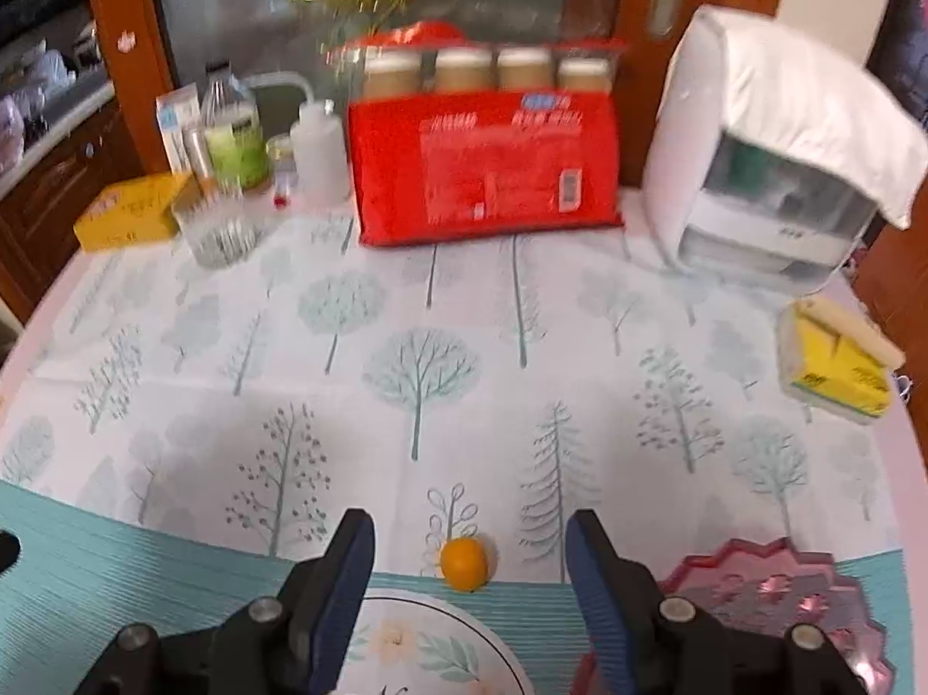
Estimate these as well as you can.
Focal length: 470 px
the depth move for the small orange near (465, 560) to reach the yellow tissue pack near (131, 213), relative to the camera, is farther
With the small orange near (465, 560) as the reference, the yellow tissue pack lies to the left in the picture.
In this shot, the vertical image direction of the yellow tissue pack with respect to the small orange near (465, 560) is up.
